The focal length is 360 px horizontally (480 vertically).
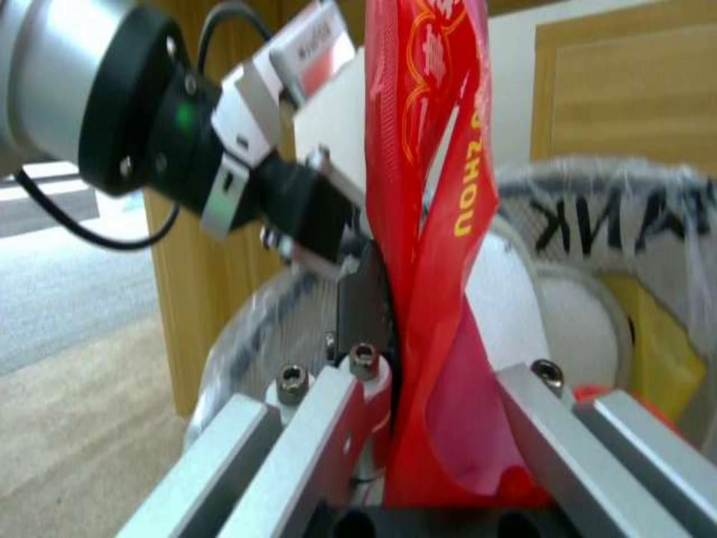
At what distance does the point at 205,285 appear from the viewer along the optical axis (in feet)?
2.63

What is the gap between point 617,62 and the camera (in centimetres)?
25.4

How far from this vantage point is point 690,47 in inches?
9.15

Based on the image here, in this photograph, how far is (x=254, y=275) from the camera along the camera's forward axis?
897 mm

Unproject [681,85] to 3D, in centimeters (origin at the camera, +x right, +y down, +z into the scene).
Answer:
(21.5, -9.1, 23.8)

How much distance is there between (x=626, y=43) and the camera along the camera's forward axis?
25.0 cm

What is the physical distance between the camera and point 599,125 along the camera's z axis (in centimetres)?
26.7

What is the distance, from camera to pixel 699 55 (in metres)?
0.23

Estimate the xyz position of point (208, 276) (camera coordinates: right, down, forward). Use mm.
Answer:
(-339, 14, 806)

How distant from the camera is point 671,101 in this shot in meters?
0.24

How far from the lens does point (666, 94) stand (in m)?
0.24
